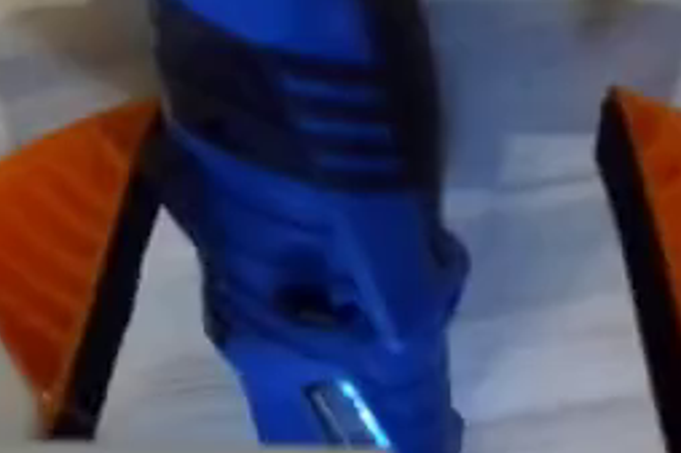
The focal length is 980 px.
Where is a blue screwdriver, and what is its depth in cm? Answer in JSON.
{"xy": [277, 28], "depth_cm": 16.4}
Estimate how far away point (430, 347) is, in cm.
22.0
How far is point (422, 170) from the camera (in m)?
0.203
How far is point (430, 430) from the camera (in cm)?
23.0
